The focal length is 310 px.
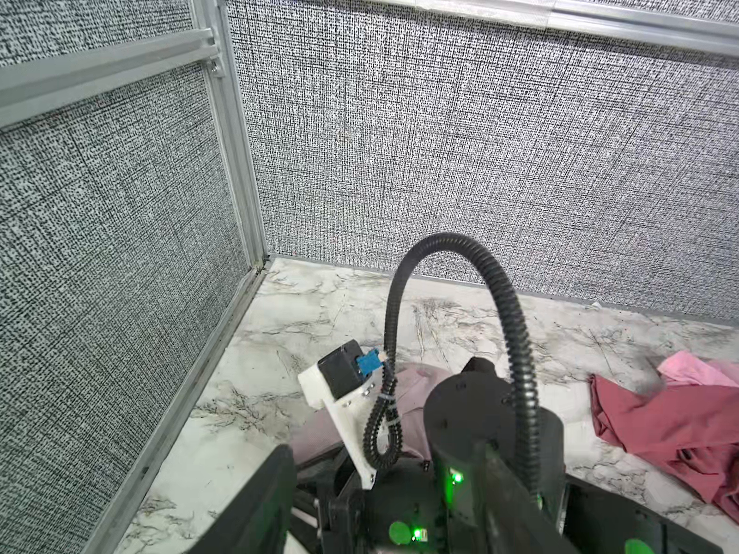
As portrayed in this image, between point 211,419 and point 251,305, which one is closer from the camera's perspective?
point 211,419

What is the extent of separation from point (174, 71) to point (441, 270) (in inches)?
23.33

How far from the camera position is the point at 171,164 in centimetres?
47.5

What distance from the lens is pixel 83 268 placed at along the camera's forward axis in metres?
0.36

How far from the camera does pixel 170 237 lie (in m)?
0.49

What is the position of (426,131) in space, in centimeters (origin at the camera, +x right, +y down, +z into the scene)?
(10.5, -24.7, 56.9)

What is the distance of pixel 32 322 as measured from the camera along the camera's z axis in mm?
314

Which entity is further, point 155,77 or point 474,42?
point 474,42

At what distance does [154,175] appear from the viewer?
1.462ft

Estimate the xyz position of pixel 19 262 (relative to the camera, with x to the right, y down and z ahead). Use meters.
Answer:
(-0.323, -0.012, 0.298)

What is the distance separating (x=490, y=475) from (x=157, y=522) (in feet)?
1.55

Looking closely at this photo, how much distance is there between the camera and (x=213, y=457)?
42.8cm

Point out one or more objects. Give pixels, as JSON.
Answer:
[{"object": "looped black cable", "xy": [499, 297]}]

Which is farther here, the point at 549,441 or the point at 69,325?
the point at 69,325

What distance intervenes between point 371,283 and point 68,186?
492 mm

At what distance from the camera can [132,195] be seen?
1.353 feet

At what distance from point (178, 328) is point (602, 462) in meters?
0.71

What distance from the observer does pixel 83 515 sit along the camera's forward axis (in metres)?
0.39
